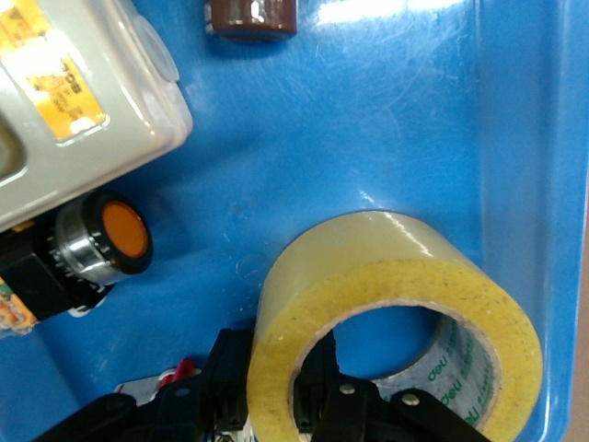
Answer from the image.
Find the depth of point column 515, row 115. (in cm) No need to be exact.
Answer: Around 13 centimeters
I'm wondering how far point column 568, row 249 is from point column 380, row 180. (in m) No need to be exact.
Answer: Around 0.08 meters
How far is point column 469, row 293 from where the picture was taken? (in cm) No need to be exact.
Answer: Around 11 centimeters
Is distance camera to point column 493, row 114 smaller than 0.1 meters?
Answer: No
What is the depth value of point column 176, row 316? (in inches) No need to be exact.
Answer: Around 7 inches
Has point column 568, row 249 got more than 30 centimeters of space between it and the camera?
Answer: No
